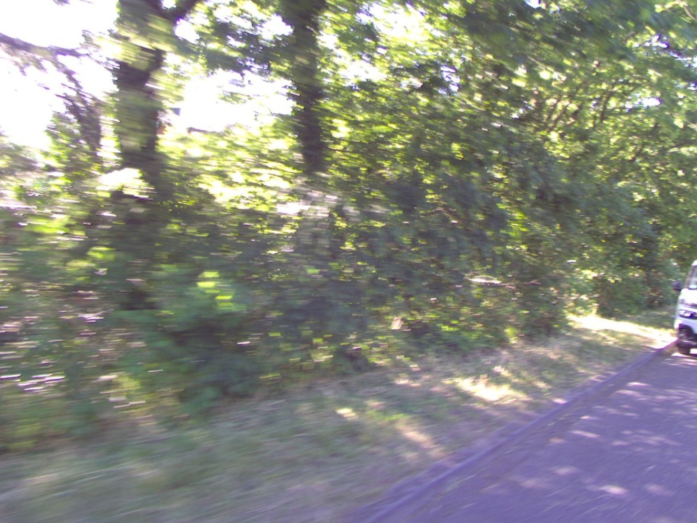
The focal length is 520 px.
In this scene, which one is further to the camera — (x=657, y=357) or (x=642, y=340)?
(x=642, y=340)

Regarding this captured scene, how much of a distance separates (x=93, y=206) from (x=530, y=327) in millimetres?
6855

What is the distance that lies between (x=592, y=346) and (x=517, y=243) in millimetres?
2045

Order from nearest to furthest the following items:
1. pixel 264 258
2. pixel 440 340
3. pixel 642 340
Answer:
pixel 264 258
pixel 440 340
pixel 642 340

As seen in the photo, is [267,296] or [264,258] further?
[264,258]

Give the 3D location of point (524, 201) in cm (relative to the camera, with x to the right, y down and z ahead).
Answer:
(255, -83, 774)

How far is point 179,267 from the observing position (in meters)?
4.23

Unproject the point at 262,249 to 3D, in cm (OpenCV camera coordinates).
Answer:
(-88, -12, 524)

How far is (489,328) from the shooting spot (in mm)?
7864

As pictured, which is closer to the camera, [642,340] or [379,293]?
[379,293]

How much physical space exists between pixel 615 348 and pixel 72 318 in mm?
8101

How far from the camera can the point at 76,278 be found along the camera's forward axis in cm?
361

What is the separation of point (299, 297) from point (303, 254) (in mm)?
433

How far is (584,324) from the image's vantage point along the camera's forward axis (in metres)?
11.6

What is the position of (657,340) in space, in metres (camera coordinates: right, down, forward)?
(5.87, 1.44, 10.27)

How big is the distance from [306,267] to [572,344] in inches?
231

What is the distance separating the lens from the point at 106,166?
5.57 metres

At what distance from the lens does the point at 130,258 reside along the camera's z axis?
445 centimetres

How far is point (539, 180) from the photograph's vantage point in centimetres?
809

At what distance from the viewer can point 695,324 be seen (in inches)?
363

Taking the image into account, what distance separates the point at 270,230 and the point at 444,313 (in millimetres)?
3364

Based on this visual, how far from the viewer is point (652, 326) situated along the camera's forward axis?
478 inches

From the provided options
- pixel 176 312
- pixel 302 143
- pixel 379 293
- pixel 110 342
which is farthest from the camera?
pixel 302 143
